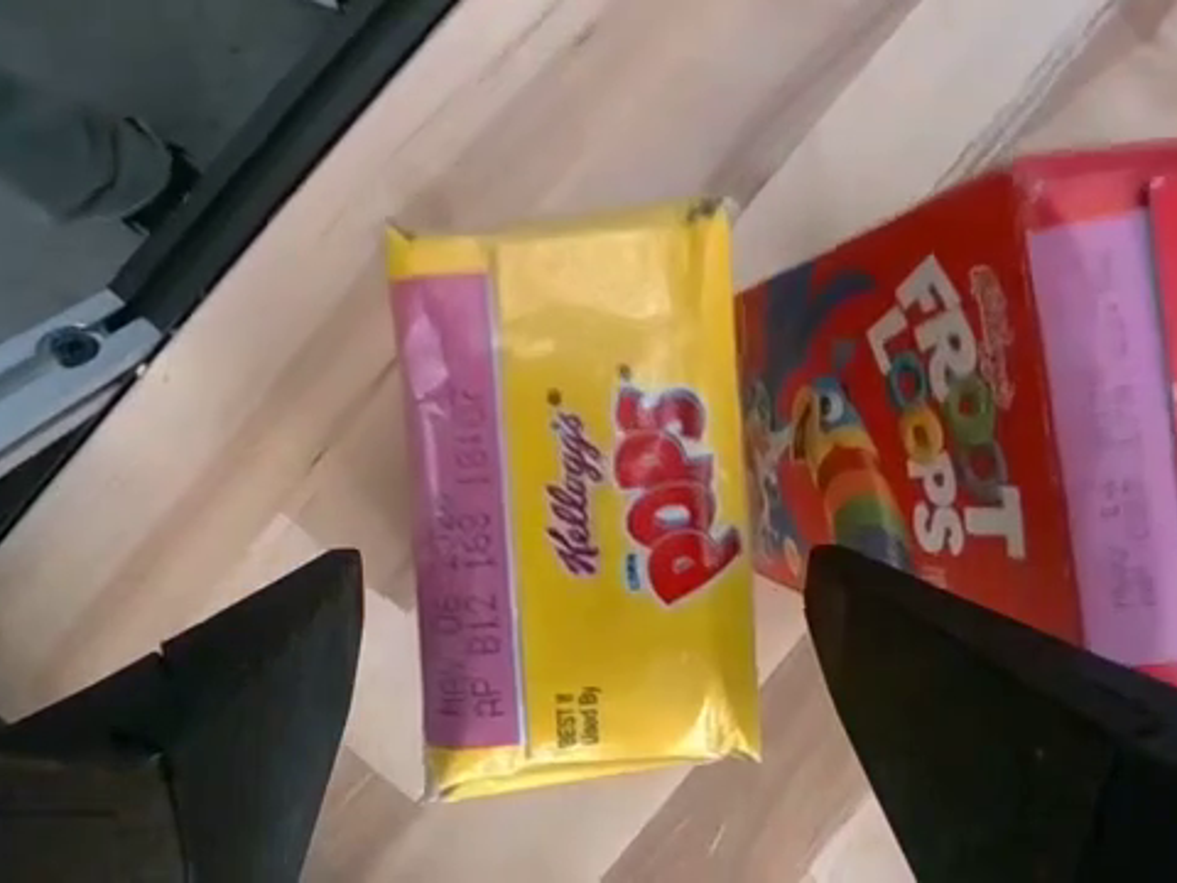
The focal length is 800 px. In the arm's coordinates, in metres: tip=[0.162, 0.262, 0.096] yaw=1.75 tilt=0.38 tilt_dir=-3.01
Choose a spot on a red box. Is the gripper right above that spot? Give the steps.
Red box: at (994, 418)
Going straight down, the gripper lands at: (597, 579)
Error right in the image ≈ 0.054 m
Error up in the image ≈ 0.023 m
Image right, in the arm's axes = (cos(yaw), sin(yaw)) = (cos(1.75), sin(1.75)) = (-0.178, 0.984)
Image up, in the arm's axes = (-sin(yaw), cos(yaw)) = (-0.984, -0.178)
Move = error right · image right + error up · image up = 0.054 · (-0.178, 0.984) + 0.023 · (-0.984, -0.178) = (-0.032, 0.049) m
Goal = tip + move = (0.162, 0.262) + (-0.032, 0.049) = (0.130, 0.311) m
Length of the move = √((-0.032)² + 0.049²) = 0.059 m
Lined up (within 0.02 m)? 0.059 ≥ 0.02, so no
